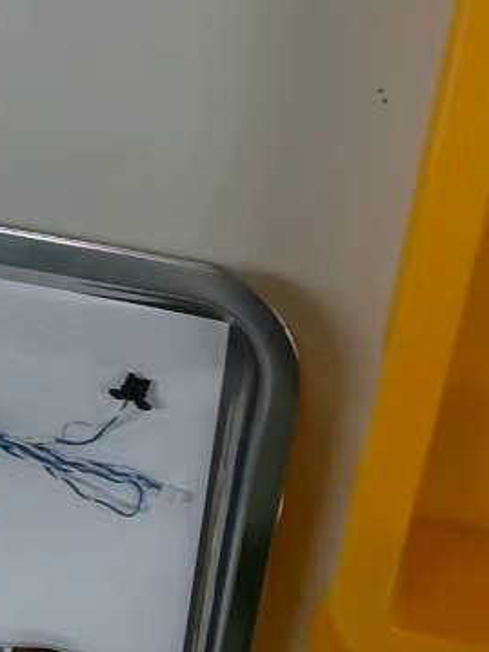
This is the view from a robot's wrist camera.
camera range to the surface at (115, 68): 0.237 m.
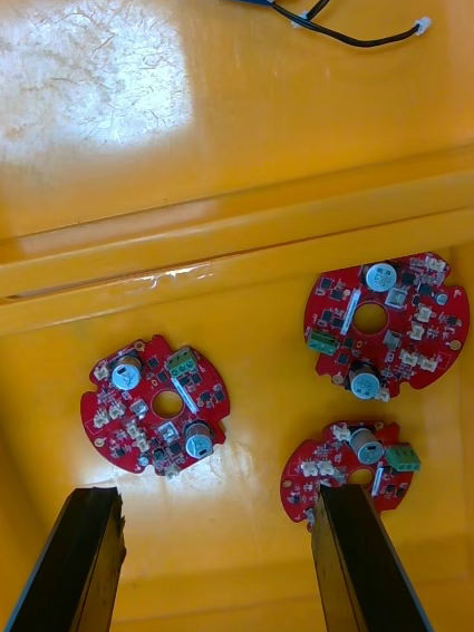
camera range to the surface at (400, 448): 0.290 m.
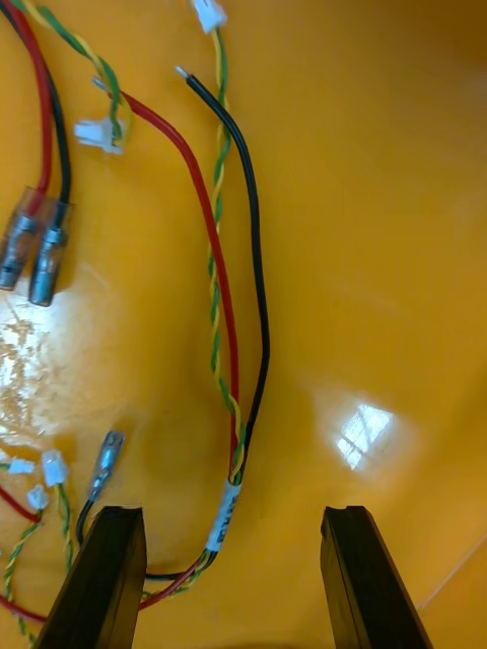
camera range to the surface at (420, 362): 0.105 m.
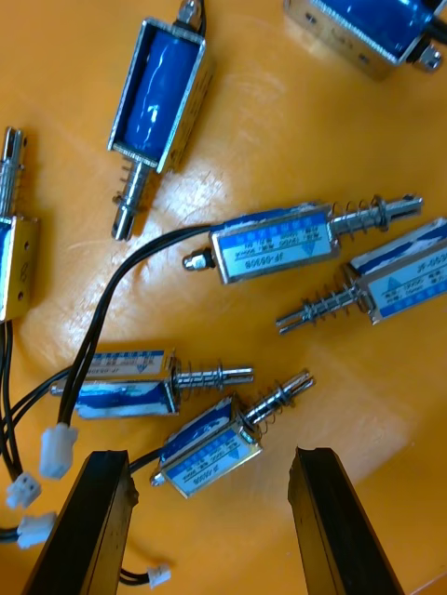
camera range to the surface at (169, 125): 0.086 m.
